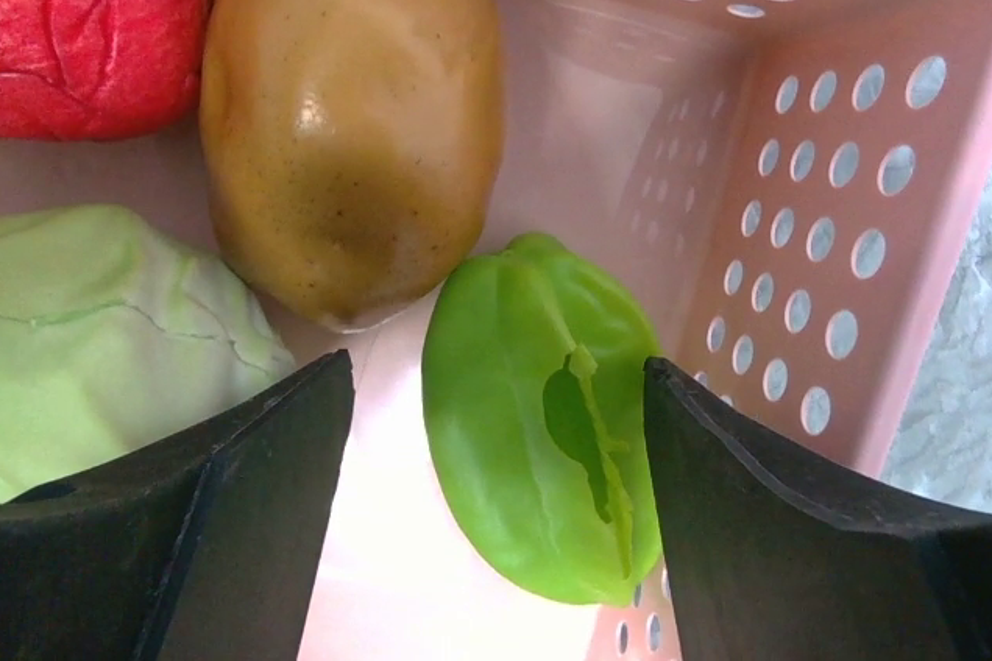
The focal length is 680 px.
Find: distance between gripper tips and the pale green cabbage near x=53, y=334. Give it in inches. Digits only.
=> 3.2
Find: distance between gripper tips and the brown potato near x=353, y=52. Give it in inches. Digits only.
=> 2.8
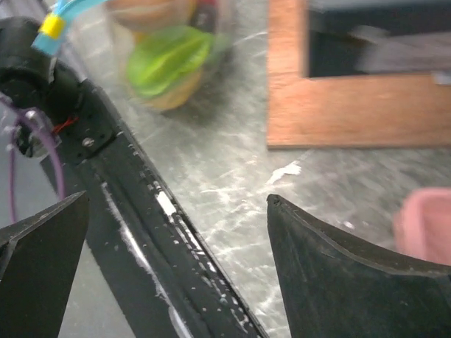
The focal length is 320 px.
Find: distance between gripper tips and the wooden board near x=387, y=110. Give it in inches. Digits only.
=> 11.5
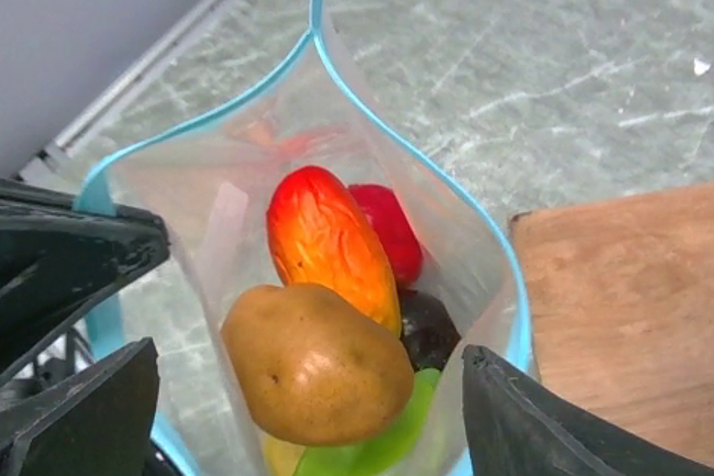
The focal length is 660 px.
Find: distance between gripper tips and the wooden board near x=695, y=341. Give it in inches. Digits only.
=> 12.4
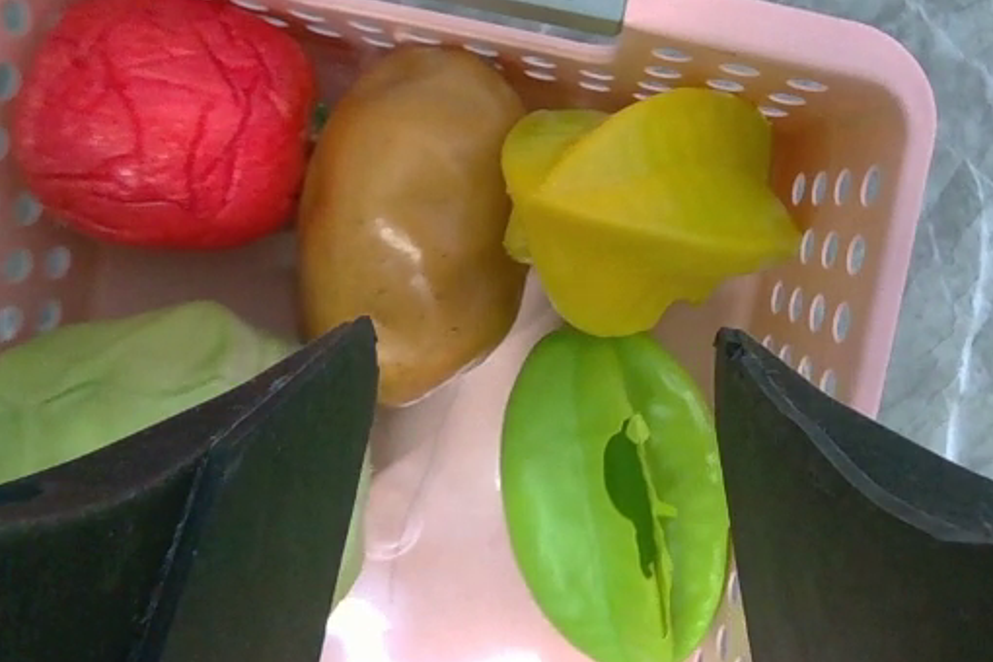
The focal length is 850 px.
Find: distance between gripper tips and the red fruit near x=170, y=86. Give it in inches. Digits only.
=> 4.0
